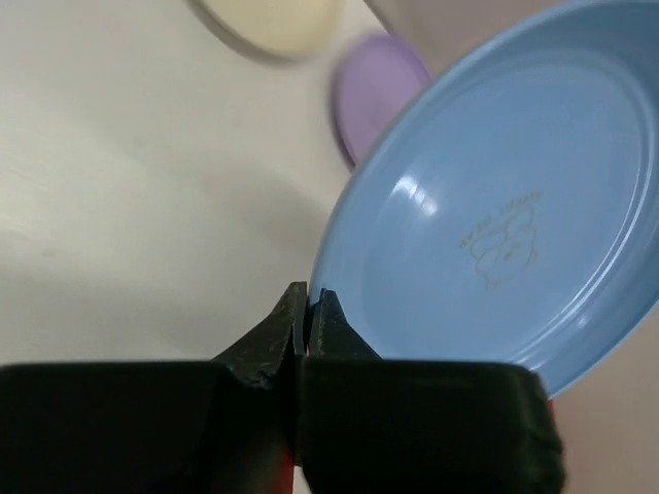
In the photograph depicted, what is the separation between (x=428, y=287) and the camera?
0.18 metres

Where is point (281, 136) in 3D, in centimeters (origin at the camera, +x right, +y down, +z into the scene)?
(-5.0, -11.8, 41.8)

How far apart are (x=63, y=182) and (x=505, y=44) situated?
0.976 ft

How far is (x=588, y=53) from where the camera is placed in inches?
5.39

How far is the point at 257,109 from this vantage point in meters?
0.40

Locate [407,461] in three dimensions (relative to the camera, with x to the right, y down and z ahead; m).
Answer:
(0.006, 0.015, 0.029)

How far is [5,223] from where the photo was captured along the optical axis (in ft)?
0.87

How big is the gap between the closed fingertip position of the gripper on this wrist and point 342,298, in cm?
1.2

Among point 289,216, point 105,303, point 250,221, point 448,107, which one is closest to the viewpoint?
point 448,107

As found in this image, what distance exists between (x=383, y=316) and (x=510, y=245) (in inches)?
2.67

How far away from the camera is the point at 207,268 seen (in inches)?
14.22

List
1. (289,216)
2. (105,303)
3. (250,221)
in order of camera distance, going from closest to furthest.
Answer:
(105,303) → (250,221) → (289,216)

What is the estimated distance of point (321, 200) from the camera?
1.490 feet

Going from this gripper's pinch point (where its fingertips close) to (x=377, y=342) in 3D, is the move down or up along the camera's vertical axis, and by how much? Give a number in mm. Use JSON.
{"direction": "down", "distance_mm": 23}

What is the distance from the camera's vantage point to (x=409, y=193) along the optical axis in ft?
0.49

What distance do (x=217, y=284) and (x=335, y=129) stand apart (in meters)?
0.23

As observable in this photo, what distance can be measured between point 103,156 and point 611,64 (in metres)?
0.32

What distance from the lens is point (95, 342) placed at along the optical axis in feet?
0.98

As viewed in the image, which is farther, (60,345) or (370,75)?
(370,75)

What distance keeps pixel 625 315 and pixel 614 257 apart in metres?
0.03

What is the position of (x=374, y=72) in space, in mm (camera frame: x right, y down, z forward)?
(57, -227, 513)

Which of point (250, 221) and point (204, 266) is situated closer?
point (204, 266)

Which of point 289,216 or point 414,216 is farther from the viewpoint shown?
point 289,216

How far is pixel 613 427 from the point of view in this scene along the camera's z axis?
69.3 cm

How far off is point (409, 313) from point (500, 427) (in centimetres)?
15.0

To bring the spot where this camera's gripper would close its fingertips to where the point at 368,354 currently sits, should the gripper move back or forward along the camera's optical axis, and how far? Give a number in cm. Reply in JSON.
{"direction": "back", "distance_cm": 6.6}

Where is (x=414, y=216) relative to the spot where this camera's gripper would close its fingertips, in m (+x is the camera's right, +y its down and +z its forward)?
(0.039, -0.030, 0.005)
